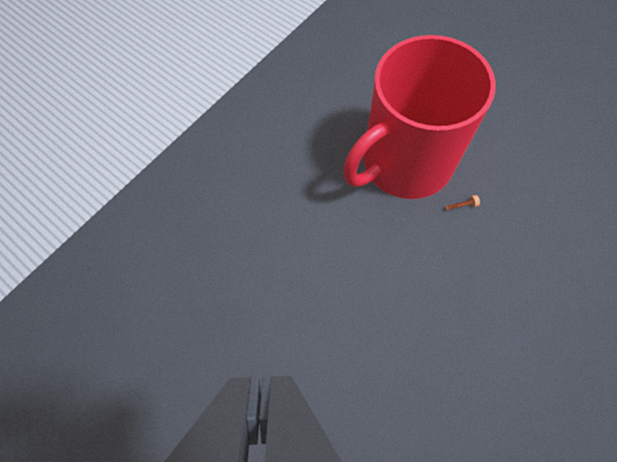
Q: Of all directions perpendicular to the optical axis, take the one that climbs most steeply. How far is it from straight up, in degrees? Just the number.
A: 68
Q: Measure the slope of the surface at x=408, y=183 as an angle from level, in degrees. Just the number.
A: 90
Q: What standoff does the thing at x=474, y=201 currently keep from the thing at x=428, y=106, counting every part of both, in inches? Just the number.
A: 0.6
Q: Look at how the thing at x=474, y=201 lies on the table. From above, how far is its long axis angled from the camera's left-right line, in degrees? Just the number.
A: 14
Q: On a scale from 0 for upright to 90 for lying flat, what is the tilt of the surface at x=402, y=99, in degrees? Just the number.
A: 0
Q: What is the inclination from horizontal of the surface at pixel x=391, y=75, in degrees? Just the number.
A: 90
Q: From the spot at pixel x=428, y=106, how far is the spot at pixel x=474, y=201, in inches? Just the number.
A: 3.7
